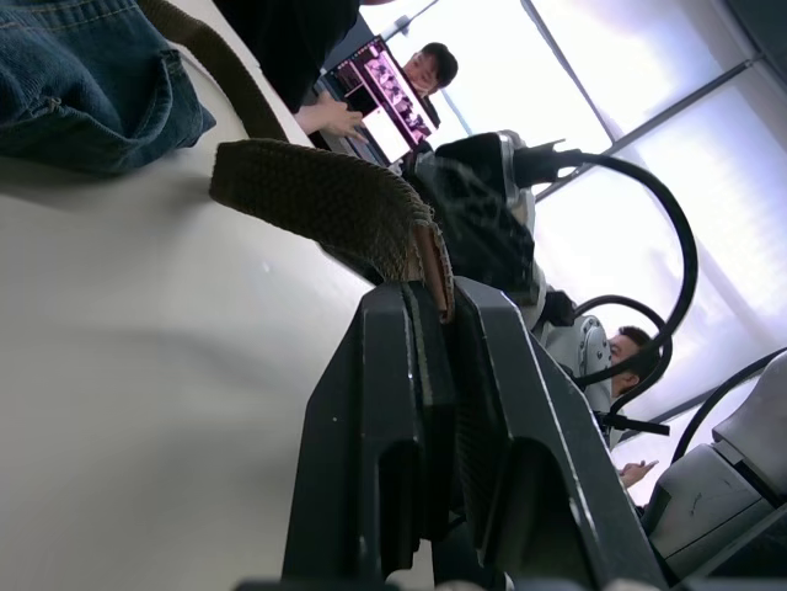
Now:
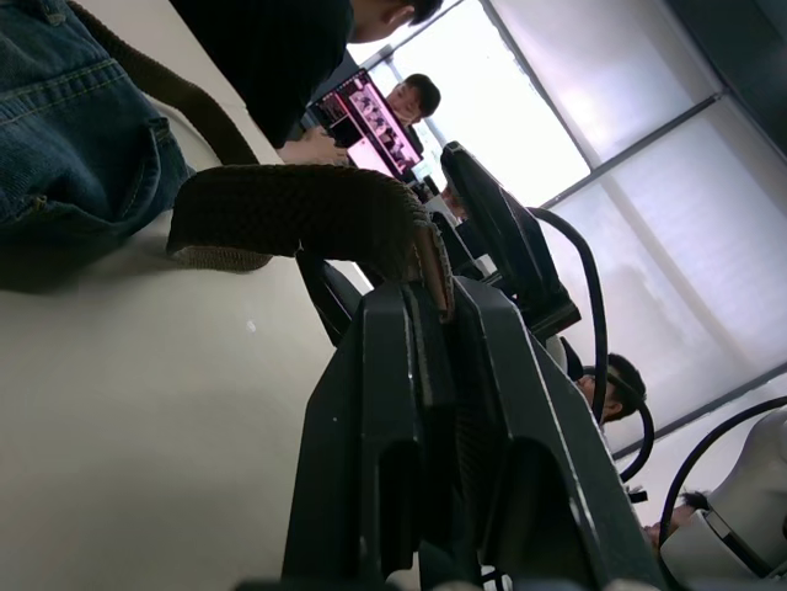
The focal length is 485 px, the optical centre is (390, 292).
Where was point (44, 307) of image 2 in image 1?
[62, 218]
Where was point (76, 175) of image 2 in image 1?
[89, 86]
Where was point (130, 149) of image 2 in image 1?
[144, 79]
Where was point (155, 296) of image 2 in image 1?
[169, 224]
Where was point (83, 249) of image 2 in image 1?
[98, 172]
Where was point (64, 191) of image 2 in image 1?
[78, 101]
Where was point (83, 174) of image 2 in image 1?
[96, 89]
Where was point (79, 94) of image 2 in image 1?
[91, 19]
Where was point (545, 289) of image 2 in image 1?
moved
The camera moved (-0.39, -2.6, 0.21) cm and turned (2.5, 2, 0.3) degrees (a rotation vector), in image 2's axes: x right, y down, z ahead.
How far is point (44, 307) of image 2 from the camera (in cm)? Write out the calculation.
In image 1: (62, 218)
Lens distortion: small
Without the rotation = (62, 218) rotated by (-2.5, -2, -0.3) degrees = (38, 240)
Disparity in y = 240 - 307 = -67 px
Pixels from centre = 240 - 292 = -52 px
Depth = (focal length * move down - pixels from centre * move ahead) / disparity = (485 * (-2.6) - (-52) * 0.21) / (-67) = (-1261 - (-10.92)) / (-67) = -1250.08 / (-67) = 18.7 cm
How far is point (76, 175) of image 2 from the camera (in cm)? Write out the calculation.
In image 1: (89, 86)
Lens distortion: small
Without the rotation = (89, 86) rotated by (-2.5, -2, -0.3) degrees = (70, 108)
Disparity in y = 108 - 175 = -67 px
Pixels from centre = 108 - 292 = -184 px
Depth = (focal length * move down - pixels from centre * move ahead) / disparity = (485 * (-2.6) - (-184) * 0.21) / (-67) = (-1261 - (-38.64)) / (-67) = -1222.36 / (-67) = 18.2 cm
